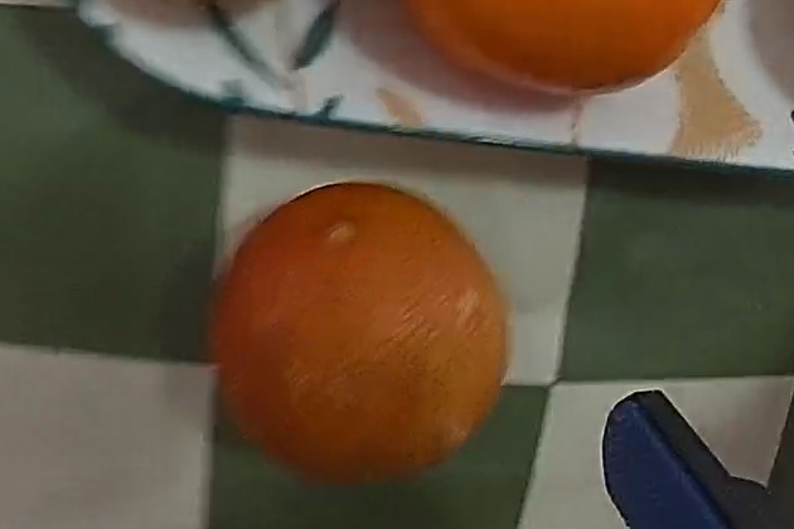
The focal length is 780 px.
1. How wide does the hand have to open to take the dull orange located at x=358, y=326 in inches? Leave out the unit.
1.9
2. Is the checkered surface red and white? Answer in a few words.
No, it's green and white.
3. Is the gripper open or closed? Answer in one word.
Open
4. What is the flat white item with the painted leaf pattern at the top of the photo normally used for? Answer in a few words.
Holding or serving food
